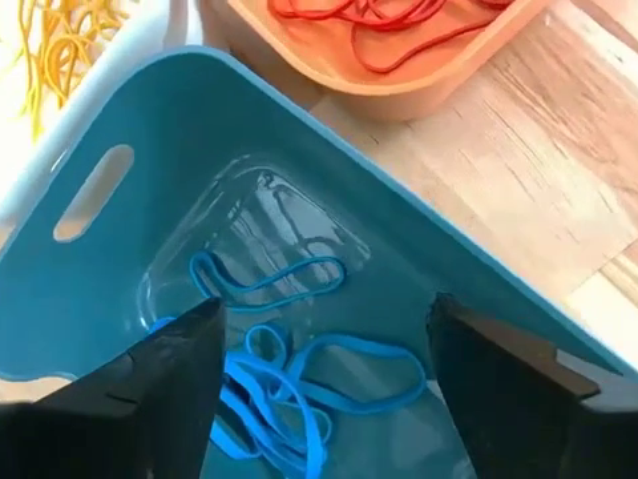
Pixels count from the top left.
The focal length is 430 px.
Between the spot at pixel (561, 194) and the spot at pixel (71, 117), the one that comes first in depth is the spot at pixel (71, 117).
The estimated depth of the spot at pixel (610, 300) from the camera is 184 mm.
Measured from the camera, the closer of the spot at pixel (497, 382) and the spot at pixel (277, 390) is the spot at pixel (497, 382).
